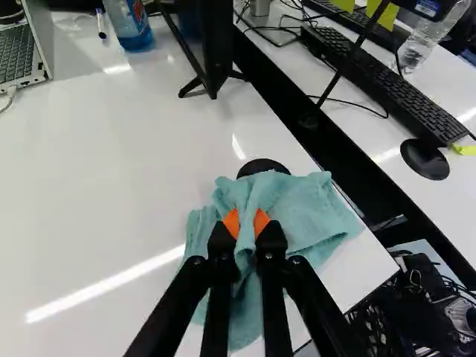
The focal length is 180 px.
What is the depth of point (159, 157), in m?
0.28
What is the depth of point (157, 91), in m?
0.35
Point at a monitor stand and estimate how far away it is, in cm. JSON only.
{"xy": [213, 78], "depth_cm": 26.9}
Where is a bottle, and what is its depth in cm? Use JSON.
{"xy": [132, 25], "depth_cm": 37.4}
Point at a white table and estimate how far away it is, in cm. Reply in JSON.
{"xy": [112, 164], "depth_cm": 26.9}
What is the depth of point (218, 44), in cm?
23.9
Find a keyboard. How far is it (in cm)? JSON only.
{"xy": [387, 82], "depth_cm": 36.2}
